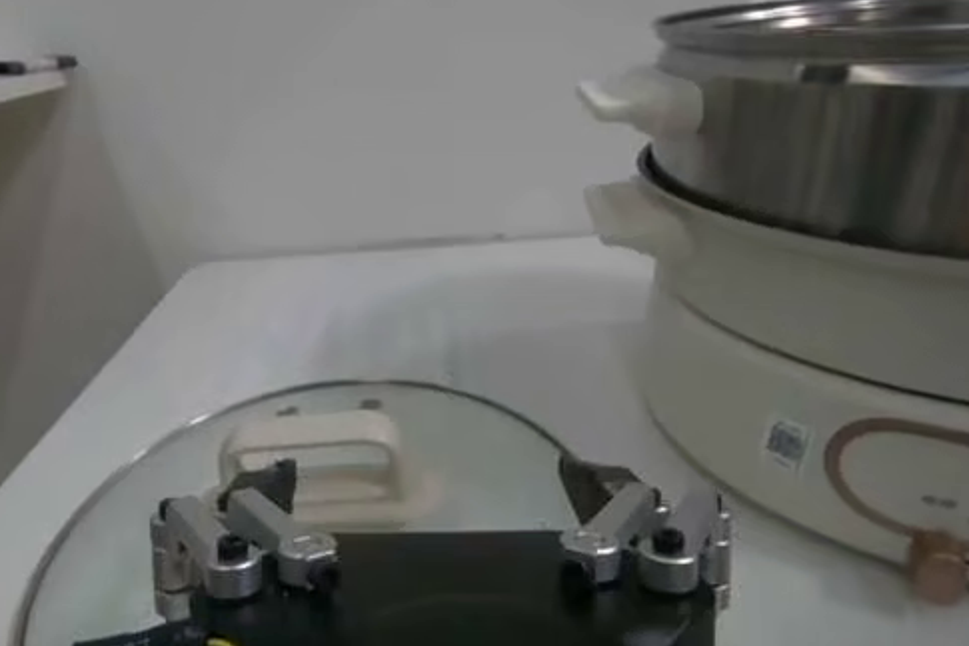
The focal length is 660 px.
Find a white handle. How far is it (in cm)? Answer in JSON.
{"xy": [636, 221], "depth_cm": 31.9}
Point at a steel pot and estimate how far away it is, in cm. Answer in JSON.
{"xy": [832, 109], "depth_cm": 22.8}
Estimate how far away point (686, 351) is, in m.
0.331
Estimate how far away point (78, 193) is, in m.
0.697
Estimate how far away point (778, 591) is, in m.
0.277
